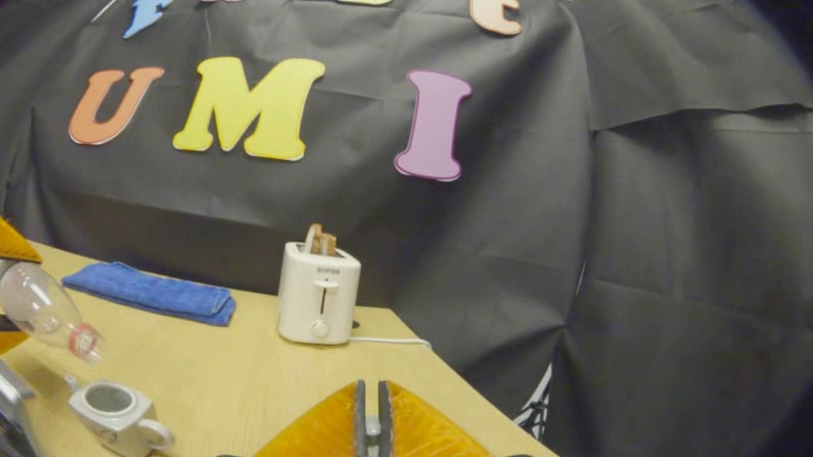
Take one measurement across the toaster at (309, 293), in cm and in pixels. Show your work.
Actual size: about 12.8 cm
Edge pixels: (279, 290), (354, 299)
Apparent size = sqrt((354 - 279)^2 + (299 - 290)^2) = 76 px
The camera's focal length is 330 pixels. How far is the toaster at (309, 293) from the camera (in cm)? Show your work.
Distance from the camera = focal length * actual size / apparent size = 330 * 12.8 / 76 = 55.6 cm
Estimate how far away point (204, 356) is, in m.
0.41
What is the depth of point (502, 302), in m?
0.76
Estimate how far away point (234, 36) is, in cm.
62.1
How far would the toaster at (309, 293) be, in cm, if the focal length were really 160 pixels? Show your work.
Distance from the camera = focal length * actual size / apparent size = 160 * 12.8 / 76 = 26.9 cm
